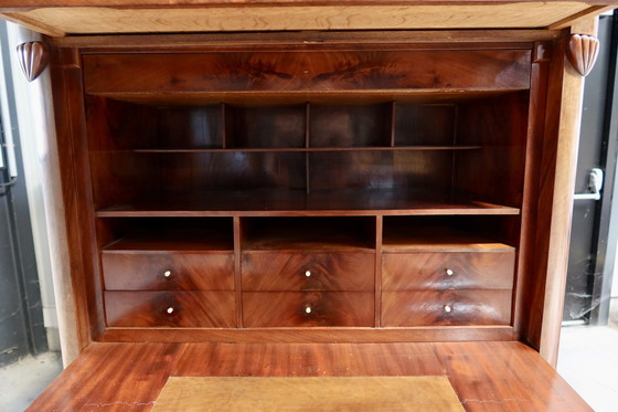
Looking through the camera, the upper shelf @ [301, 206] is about 33.5 inches away.
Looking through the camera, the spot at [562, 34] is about 28.7 inches away.
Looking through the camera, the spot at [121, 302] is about 32.7 inches away.
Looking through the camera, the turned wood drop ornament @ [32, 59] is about 28.4 inches away.
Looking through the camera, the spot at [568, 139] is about 29.3 inches away.
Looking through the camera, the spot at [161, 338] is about 32.6 inches away.
